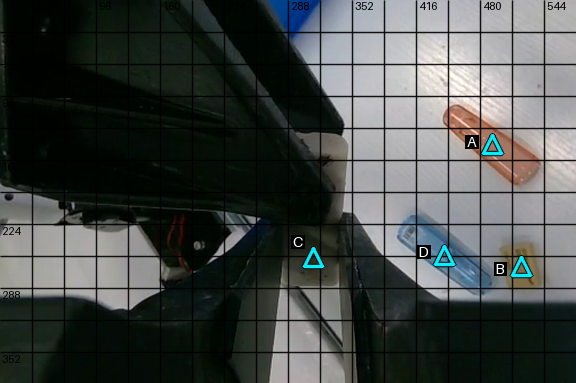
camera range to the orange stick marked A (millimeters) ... 344
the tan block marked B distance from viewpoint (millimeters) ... 325
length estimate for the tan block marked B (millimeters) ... 33
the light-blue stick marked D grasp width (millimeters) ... 30
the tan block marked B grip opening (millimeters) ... 23
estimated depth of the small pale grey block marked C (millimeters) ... 152
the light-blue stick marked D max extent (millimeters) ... 84
